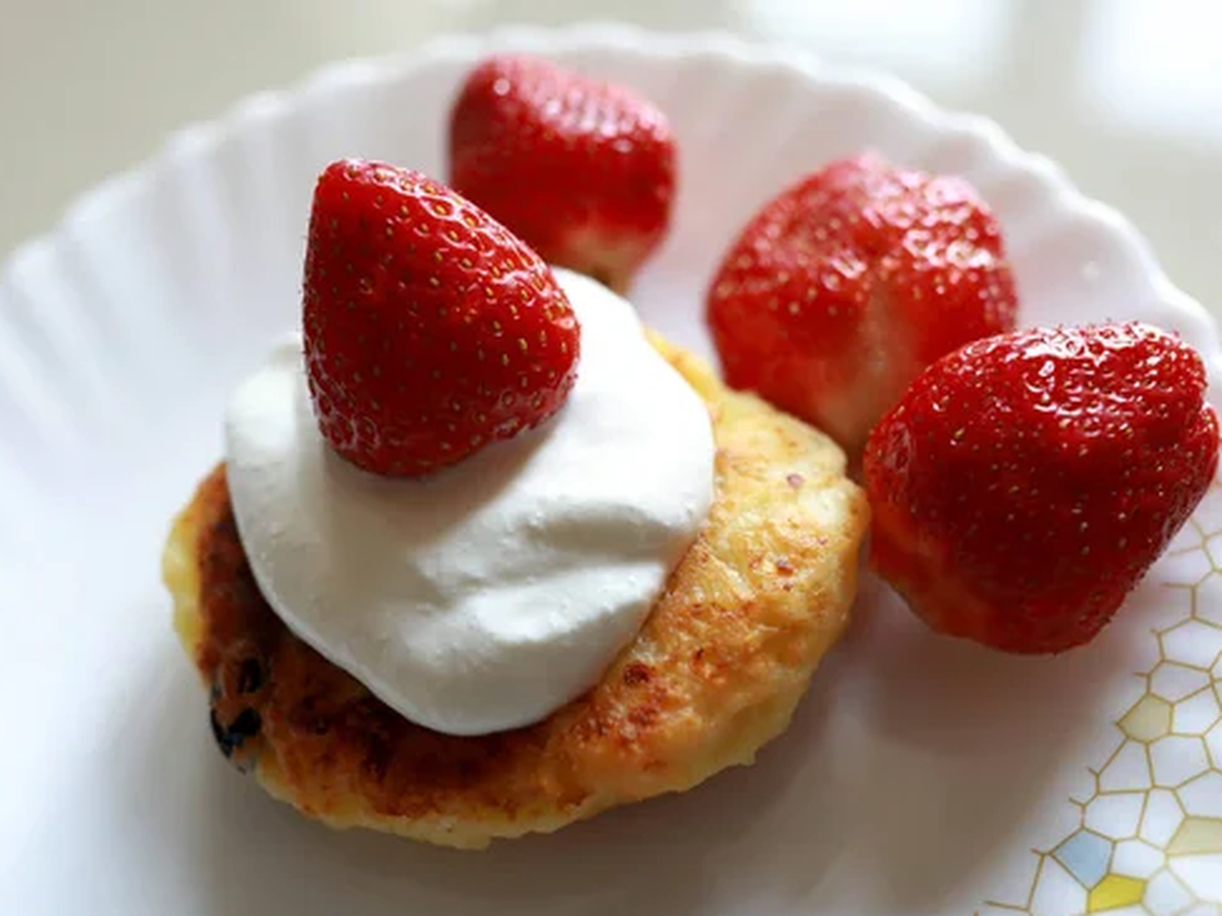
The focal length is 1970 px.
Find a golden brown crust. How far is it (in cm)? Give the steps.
Location: (598, 736)
Edge pixels: (222, 741), (854, 580)
Apparent span = √((854 - 222)² + (741 - 580)²) = 652 px
Real span ≈ 7.0 cm
Distance = focal length × real span / apparent span = 1970 × 7.0 / 652 = 21.2 cm
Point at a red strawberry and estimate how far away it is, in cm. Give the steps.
Location: (1040, 480)
Edge pixels: (894, 585), (1200, 362)
Apparent span = √((1200 - 894)² + (585 - 362)²) = 379 px
Real span ≈ 3.9 cm
Distance = focal length × real span / apparent span = 1970 × 3.9 / 379 = 20.3 cm
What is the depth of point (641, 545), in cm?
20.7
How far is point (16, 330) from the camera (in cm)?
26.5
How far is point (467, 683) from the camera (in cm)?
20.3
